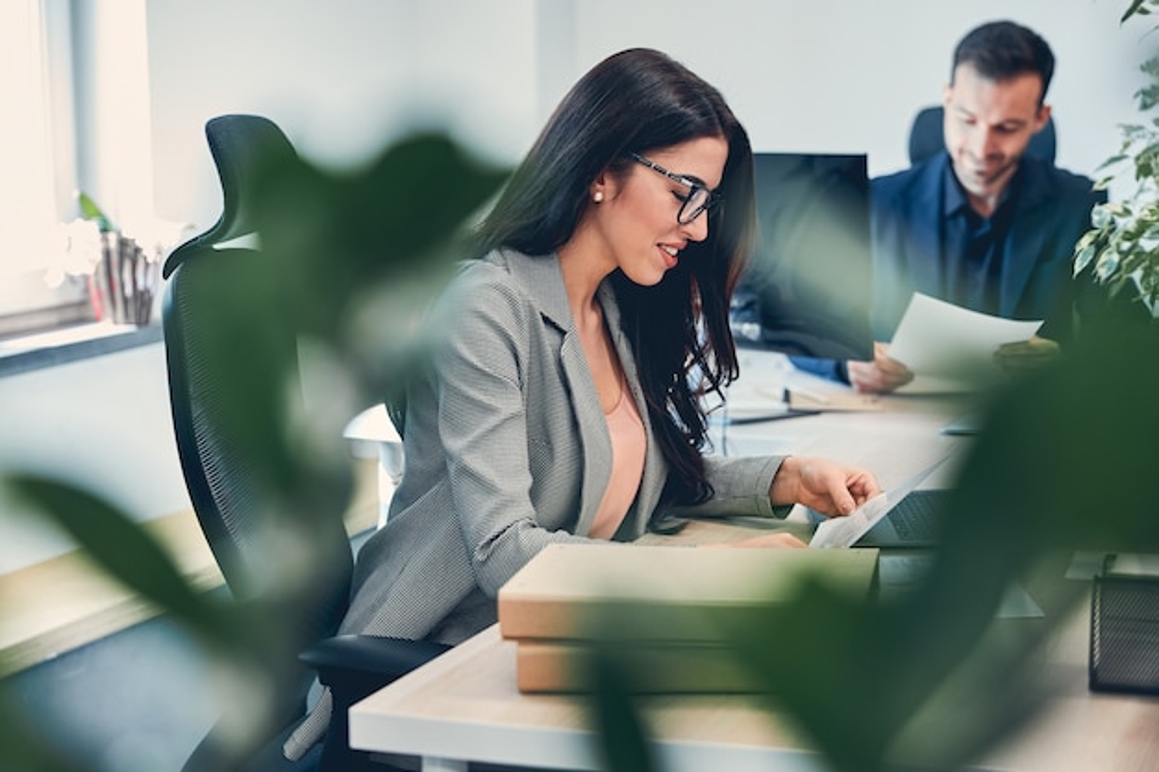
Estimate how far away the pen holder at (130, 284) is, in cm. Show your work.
Edges: (119, 231), (119, 324)
True span ≈ 15.9 cm
Span in pixels = 324 − 231 = 93 px
Focal length ≈ 2520 px
Depth = focal length × true span / span in pixels = 2520 × 15.9 / 93 = 430.8 cm
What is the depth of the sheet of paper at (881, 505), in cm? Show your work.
Edges: (813, 534), (953, 456)
True span ≈ 17.4 cm
Span in pixels = √((953 − 813)² + (534 − 456)²) = 160 px
Depth = focal length × true span / span in pixels = 2520 × 17.4 / 160 = 274.1 cm
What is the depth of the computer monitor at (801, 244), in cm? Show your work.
Edges: (801, 152), (801, 356)
True span ≈ 28.7 cm
Span in pixels = 356 − 152 = 204 px
Depth = focal length × true span / span in pixels = 2520 × 28.7 / 204 = 354.5 cm
